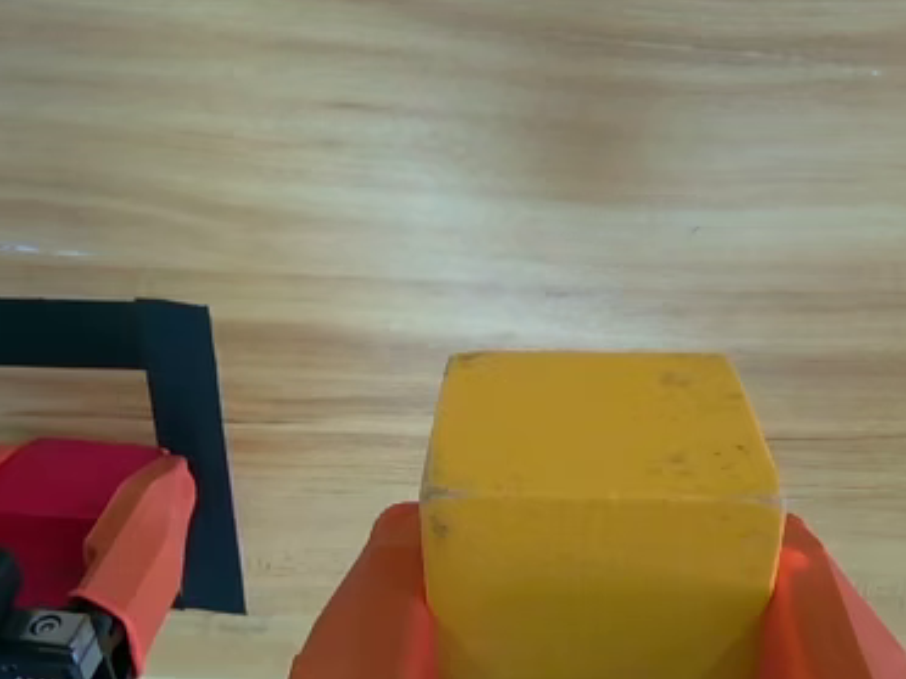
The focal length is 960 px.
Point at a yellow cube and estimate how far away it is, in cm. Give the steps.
Position in the image: (602, 514)
Edge pixels: (424, 546), (778, 546)
Apparent size = 778 - 424 = 354 px
True size ≈ 4.3 cm
Depth = focal length · true size / apparent size = 960 · 4.3 / 354 = 11.7 cm
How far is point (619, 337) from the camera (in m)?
0.260
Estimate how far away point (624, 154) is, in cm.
23.7
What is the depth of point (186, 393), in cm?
26.9
